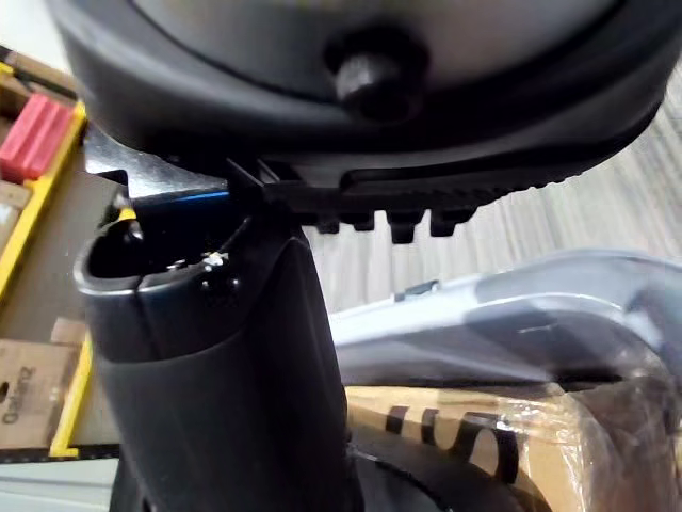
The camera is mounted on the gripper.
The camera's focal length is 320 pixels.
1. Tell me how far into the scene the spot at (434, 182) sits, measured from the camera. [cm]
7.5 centimeters
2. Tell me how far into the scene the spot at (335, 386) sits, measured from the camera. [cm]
8.0 centimeters
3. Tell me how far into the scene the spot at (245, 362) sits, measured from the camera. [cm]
5.7 centimeters
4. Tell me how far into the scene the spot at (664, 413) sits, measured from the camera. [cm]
11.9 centimeters
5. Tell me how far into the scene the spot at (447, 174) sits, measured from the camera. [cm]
7.2 centimeters
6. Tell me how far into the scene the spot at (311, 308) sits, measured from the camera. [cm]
7.3 centimeters
